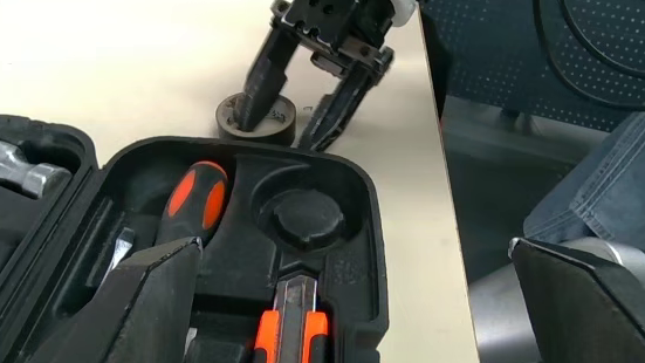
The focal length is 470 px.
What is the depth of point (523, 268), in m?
0.102
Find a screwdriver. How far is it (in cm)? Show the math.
Pixel: (192, 214)
Edge pixels: (169, 198), (220, 215)
Size in the image = √((220 - 169)² + (215 - 198)²) = 54 px
True size ≈ 2.6 cm
Depth = focal length · true size / size in the image = 470 · 2.6 / 54 = 22.6 cm
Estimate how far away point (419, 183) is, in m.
0.277
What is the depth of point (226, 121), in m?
0.290
